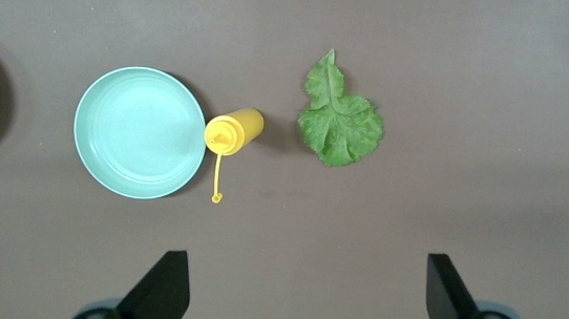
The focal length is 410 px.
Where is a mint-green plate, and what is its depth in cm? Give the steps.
Pixel: (139, 119)
Endpoints: (139, 67), (139, 197)
Size in the image = 197 - 67 = 130 px
True size ≈ 19.6 cm
Distance = focal length × true size / size in the image = 410 × 19.6 / 130 = 61.8 cm
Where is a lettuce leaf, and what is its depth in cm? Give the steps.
Pixel: (341, 124)
Endpoints: (306, 78), (362, 156)
Size in the image = √((362 - 306)² + (156 - 78)²) = 96 px
True size ≈ 14.3 cm
Distance = focal length × true size / size in the image = 410 × 14.3 / 96 = 61.1 cm
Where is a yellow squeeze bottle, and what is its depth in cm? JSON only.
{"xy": [229, 131], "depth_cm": 46.7}
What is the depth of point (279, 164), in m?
0.624
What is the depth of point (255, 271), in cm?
64.6
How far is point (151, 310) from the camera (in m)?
0.120
